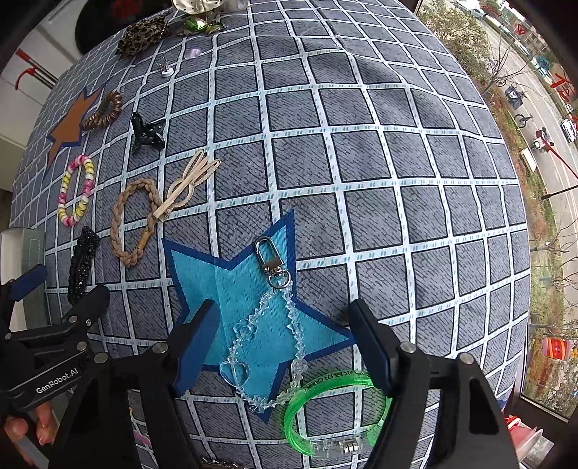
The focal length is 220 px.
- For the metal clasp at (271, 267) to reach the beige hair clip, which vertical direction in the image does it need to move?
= up
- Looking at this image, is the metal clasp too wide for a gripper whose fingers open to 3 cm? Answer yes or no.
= No
